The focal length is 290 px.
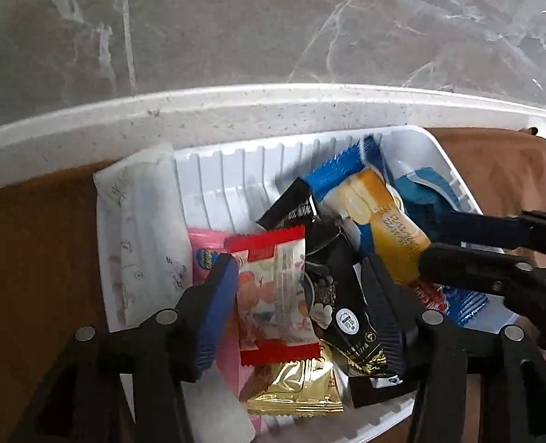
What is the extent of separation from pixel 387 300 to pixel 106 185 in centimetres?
15.4

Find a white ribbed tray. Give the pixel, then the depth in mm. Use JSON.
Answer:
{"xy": [232, 167], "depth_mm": 198}

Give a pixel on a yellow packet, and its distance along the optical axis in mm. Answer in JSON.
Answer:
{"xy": [382, 220], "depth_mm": 159}

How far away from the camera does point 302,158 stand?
21.4 centimetres

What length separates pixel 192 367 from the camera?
70 millimetres

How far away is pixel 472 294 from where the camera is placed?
0.473 ft

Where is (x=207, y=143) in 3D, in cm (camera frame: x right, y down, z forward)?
(-4.6, -5.2, 19.1)

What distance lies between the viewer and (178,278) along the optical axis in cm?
12.2

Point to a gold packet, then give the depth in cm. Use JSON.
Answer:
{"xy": [293, 389], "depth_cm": 13.2}

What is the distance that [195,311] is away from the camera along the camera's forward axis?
0.282 ft

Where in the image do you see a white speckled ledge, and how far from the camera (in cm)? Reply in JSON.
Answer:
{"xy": [260, 103], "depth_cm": 17.8}

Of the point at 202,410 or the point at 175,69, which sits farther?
the point at 175,69

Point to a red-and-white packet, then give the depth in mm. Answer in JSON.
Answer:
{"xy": [274, 290], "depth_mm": 142}

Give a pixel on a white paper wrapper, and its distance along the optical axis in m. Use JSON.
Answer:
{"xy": [143, 225], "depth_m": 0.122}

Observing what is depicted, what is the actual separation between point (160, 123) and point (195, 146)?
0.105 feet

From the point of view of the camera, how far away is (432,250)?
116mm

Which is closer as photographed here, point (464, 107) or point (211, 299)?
point (211, 299)

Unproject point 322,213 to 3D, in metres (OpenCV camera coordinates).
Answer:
(0.030, -0.005, 0.173)

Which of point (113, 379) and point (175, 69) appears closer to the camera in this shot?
point (113, 379)

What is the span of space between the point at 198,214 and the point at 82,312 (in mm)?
104

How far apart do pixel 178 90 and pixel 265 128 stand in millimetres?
66

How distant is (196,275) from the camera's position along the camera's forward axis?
0.15 metres

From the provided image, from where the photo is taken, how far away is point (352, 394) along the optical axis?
5.65 inches
